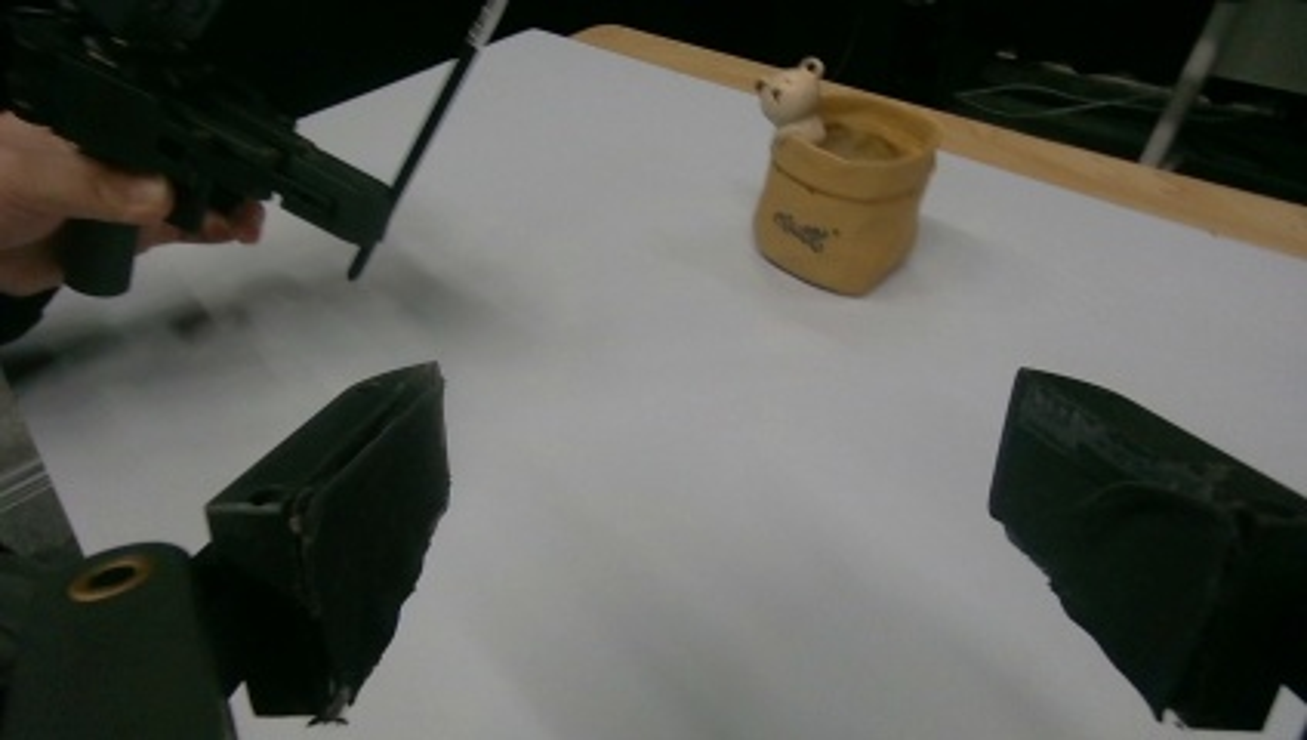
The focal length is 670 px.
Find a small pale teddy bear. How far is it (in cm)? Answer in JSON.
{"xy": [787, 87], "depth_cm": 30.4}
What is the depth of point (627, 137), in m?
0.490
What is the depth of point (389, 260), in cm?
40.0
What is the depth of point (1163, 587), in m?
0.068
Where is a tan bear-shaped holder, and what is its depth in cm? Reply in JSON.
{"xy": [836, 211], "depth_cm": 31.5}
